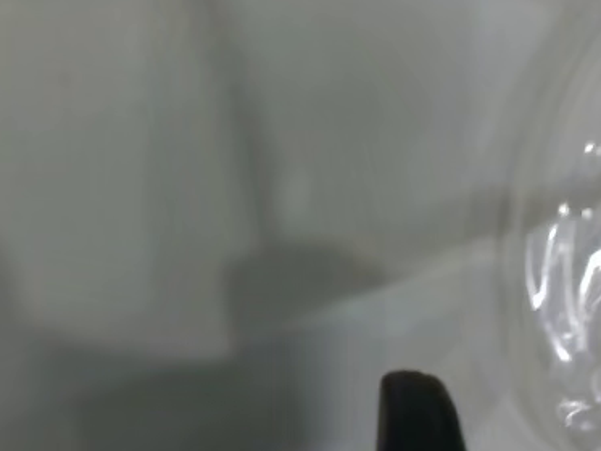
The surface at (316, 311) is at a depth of 131 millimeters.
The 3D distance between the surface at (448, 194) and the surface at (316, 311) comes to 29 millimeters.
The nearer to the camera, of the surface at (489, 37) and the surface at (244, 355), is the surface at (244, 355).
